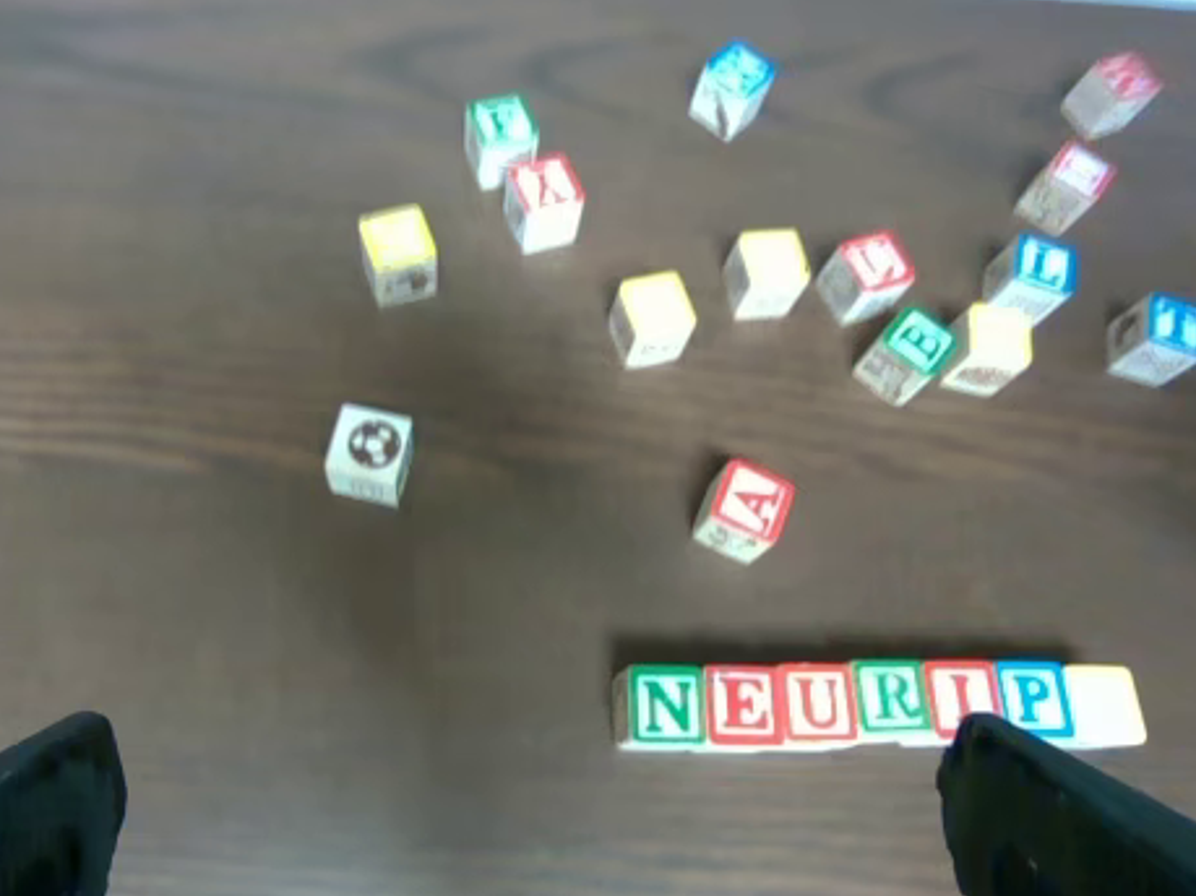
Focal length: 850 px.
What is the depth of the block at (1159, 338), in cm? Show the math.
True size ≈ 4.5 cm
Edges: (1159, 295), (1159, 384)
Size in the image = 384 − 295 = 89 px
Depth = focal length × true size ÷ size in the image = 850 × 4.5 ÷ 89 = 43.0 cm
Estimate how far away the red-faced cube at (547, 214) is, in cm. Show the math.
True size ≈ 4.3 cm
Edges: (532, 162), (557, 247)
Size in the image = √((557 − 532)² + (247 − 162)²) = 89 px
Depth = focal length × true size ÷ size in the image = 850 × 4.3 ÷ 89 = 41.1 cm
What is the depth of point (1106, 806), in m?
0.07
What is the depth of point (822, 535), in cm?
38.8
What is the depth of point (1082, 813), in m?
0.07
